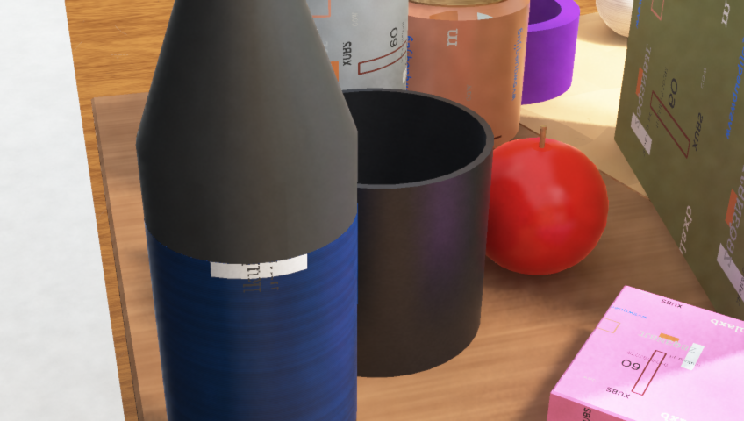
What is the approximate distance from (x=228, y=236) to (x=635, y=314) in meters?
0.199

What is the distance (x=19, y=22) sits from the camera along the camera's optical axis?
3.311 meters

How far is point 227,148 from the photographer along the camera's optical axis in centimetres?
25.0

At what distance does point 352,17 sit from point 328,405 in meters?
0.211

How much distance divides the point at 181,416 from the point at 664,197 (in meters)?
0.297

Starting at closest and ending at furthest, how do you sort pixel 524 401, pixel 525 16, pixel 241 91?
pixel 241 91 → pixel 524 401 → pixel 525 16

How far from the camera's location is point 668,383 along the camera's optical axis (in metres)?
0.360

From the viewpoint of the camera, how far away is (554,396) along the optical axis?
35.7cm

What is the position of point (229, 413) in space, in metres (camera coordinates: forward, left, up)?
(0.289, 0.040, -0.058)

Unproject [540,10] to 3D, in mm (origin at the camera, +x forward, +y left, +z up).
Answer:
(681, -112, 134)

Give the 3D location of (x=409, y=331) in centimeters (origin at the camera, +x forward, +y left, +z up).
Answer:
(39.6, -1.4, -4.7)

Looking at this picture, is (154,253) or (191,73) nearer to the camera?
(191,73)

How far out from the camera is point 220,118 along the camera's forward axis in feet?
0.818

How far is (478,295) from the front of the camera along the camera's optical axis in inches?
16.48

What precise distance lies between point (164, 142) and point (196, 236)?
2.5cm

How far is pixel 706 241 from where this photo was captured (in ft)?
1.484

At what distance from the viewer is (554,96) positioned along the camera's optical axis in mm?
646

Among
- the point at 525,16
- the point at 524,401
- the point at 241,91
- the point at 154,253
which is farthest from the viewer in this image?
the point at 525,16

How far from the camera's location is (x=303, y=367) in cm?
28.5

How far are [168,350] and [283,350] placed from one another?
0.120 feet

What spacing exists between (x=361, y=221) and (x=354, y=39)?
0.122 m

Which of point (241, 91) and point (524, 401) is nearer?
point (241, 91)
